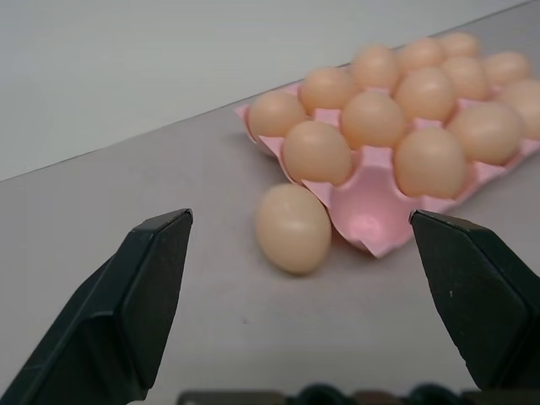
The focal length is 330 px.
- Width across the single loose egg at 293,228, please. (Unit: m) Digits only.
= 0.045
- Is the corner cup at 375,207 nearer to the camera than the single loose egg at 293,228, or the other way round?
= single loose egg
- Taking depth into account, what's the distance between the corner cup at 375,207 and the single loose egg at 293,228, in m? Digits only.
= 0.060
